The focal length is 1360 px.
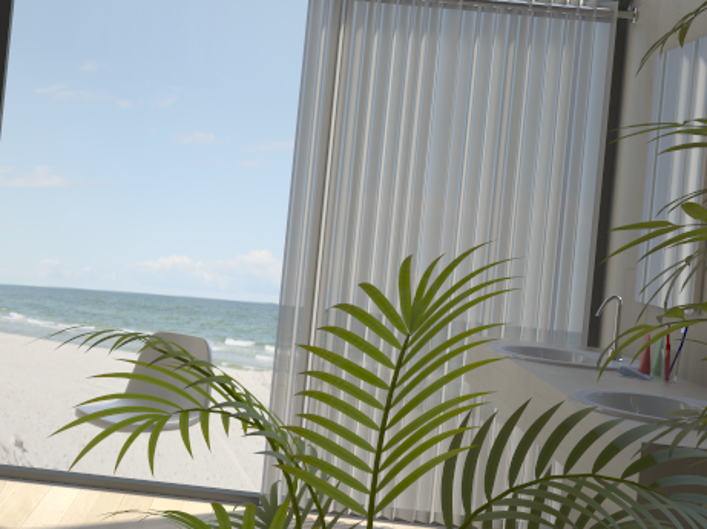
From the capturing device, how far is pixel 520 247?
5.36 metres

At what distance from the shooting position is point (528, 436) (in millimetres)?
1768

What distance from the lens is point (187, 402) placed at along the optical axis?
5035 millimetres

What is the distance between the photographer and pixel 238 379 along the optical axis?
1571 cm

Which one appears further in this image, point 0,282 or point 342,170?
point 0,282

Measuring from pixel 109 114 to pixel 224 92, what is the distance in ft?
4.45

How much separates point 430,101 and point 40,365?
36.1 feet

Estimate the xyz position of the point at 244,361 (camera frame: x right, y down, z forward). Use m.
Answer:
(-1.26, 1.11, 15.70)

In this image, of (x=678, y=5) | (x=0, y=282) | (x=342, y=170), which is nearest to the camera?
(x=678, y=5)

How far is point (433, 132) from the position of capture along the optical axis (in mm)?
5361

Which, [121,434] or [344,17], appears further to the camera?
[121,434]

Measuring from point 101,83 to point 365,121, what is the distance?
10.7 meters

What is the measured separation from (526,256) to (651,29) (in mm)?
964

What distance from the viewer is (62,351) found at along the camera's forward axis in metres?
15.5

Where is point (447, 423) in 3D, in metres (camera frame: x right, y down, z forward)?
(0.36, 0.61, 5.40)

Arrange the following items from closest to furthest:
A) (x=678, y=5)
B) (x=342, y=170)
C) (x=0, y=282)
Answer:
(x=678, y=5), (x=342, y=170), (x=0, y=282)

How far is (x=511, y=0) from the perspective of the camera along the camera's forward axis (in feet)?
17.4

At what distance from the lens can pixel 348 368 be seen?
155cm

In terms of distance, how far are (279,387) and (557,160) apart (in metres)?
1.39

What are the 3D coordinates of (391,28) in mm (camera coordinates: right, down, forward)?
(149, -917, 5274)

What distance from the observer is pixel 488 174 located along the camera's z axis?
5.36m

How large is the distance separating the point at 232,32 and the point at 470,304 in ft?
47.0

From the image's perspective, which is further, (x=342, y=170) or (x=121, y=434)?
(x=121, y=434)
